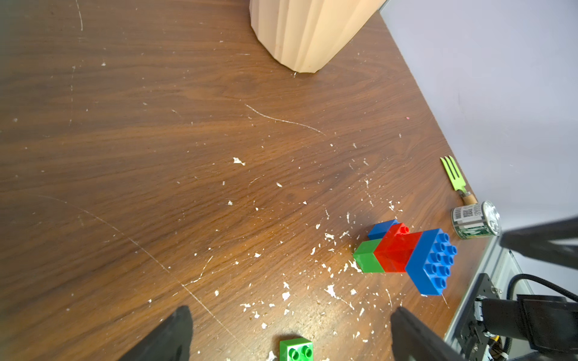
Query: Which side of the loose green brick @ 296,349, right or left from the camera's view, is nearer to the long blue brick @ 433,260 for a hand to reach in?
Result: right
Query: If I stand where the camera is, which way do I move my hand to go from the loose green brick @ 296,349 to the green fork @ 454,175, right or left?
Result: right
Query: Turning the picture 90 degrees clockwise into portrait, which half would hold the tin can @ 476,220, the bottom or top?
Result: bottom
